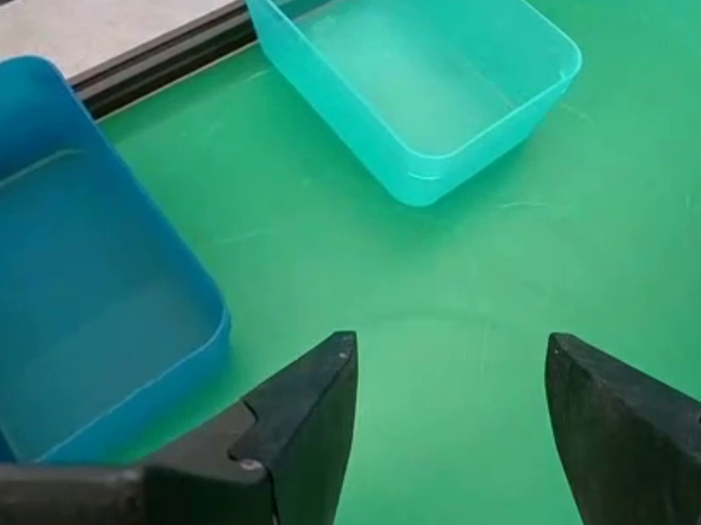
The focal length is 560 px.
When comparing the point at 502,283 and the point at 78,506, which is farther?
the point at 502,283

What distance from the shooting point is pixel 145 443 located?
26.8 cm

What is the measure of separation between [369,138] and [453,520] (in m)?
0.202

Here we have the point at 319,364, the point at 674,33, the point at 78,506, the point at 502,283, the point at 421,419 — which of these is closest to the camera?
the point at 78,506

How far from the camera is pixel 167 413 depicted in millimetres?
272

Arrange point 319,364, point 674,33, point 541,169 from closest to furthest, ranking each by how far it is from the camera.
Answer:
point 319,364 → point 541,169 → point 674,33

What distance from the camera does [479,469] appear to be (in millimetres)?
274

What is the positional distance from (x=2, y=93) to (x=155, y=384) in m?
0.170

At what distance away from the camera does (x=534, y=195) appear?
0.341m

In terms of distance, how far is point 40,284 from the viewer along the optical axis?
0.977 feet

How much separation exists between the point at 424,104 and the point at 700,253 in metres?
0.196

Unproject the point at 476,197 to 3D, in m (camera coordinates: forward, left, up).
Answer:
(0.338, -0.077, 0.040)

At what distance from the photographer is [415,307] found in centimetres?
30.7

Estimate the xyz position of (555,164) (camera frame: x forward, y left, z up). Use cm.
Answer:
(35.0, -13.2, 6.3)

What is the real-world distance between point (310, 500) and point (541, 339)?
0.254 meters

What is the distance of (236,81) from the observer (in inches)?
14.22

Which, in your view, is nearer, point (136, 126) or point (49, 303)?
point (49, 303)

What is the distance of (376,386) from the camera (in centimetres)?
28.8

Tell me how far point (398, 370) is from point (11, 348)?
19.3cm

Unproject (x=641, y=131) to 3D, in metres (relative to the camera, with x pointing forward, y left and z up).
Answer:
(0.365, -0.198, 0.089)

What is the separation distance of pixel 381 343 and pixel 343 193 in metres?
0.093

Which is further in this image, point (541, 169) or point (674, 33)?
point (674, 33)

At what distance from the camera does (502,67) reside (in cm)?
36.0
